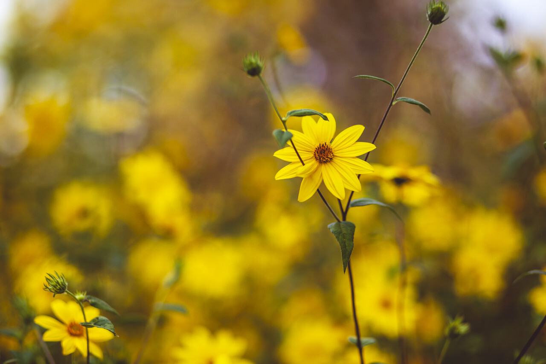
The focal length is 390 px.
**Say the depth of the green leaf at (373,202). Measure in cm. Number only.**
23.4

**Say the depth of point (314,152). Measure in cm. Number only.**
26.7

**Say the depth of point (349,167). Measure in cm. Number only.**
25.0

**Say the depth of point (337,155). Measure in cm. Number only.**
26.0

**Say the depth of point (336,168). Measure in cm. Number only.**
25.5

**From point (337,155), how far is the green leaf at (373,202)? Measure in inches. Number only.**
1.7

